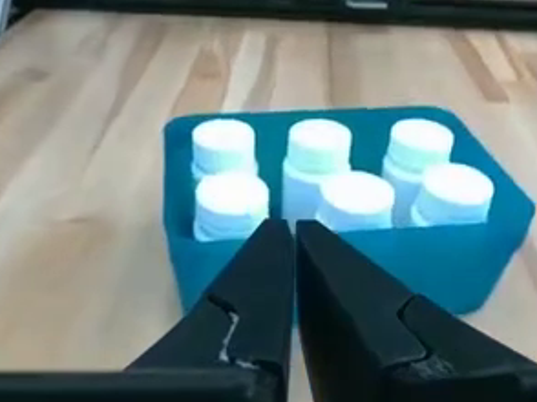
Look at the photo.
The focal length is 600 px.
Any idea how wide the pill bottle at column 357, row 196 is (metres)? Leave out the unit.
0.03

